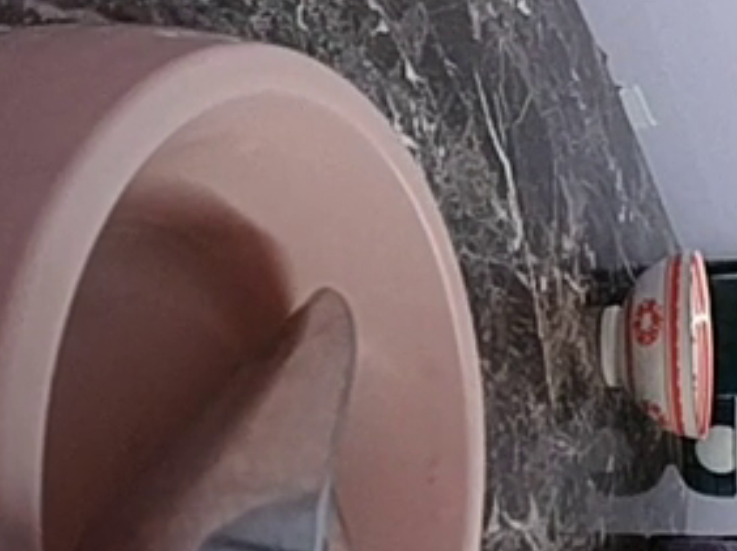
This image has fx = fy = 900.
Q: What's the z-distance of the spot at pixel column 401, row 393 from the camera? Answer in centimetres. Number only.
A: 17.4
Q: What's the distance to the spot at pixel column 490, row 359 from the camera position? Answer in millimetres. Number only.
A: 349
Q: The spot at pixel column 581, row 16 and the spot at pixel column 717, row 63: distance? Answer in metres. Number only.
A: 0.159
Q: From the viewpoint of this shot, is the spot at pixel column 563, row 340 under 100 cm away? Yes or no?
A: yes
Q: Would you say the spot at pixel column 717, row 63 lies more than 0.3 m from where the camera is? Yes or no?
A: yes
